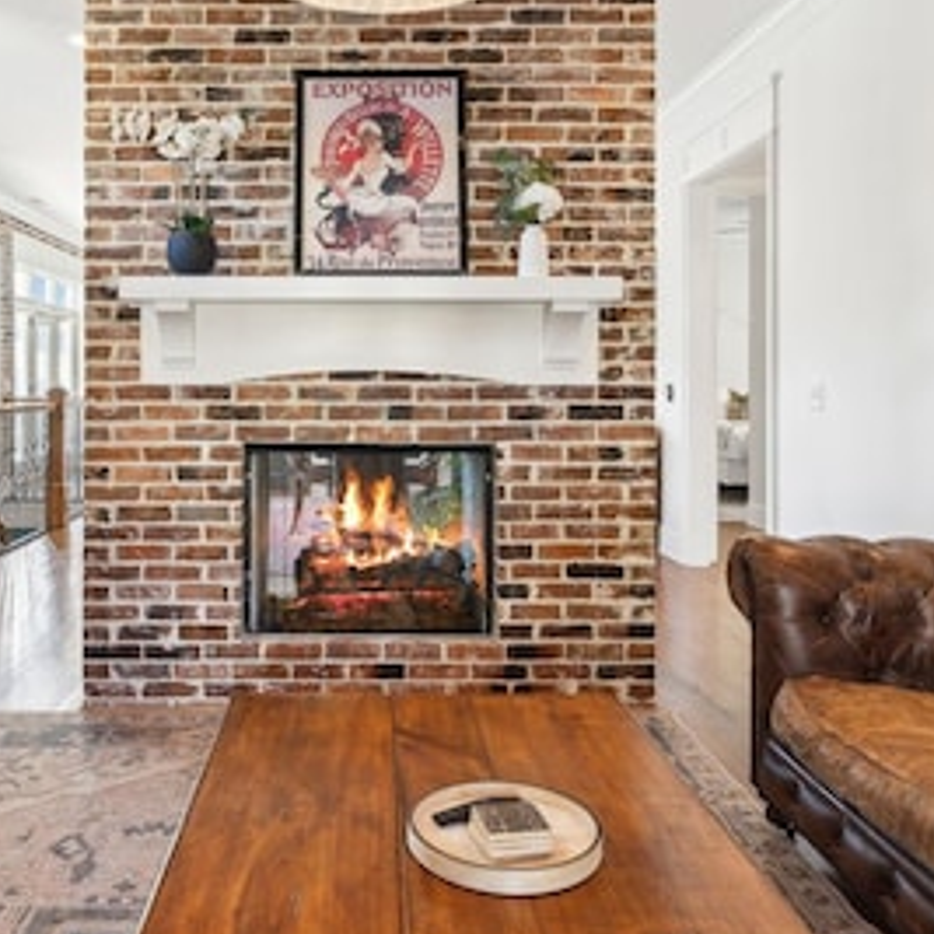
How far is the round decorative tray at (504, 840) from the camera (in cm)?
146.4
